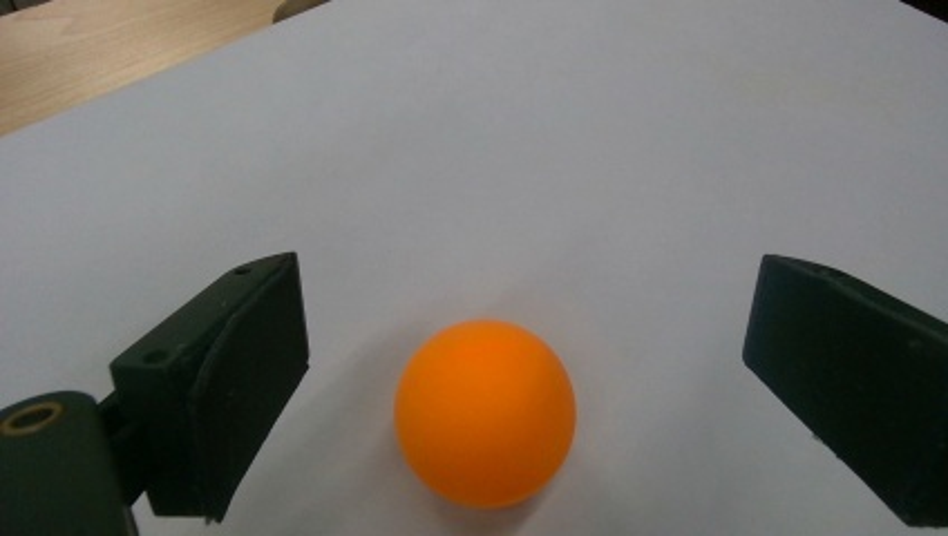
the orange ball grip opening: 0.039 m
the orange ball depth: 0.096 m
